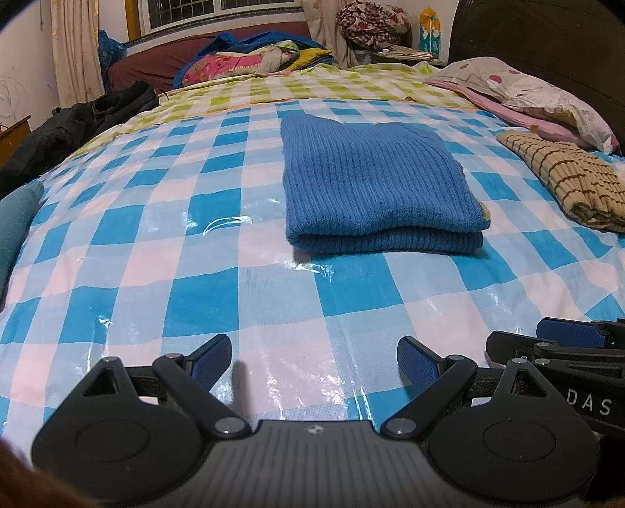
From this vantage point, how far off is the spot at pixel 545,174 (cm)?
=> 32.7cm.
Does the spot at pixel 376,268 appear deeper in the image than the spot at pixel 280,119? Reply YES or NO.
=> NO.
Camera-to-blue knit sweater at pixel 375,184 range (cm)?
=> 23.9cm.
Depth check: which is nearer the camera, the spot at pixel 290,20 or the blue-and-white checked bed cover at pixel 195,242?
=> The blue-and-white checked bed cover at pixel 195,242.
depth check: the spot at pixel 320,176 vs the spot at pixel 250,346, which is farther
=> The spot at pixel 320,176.
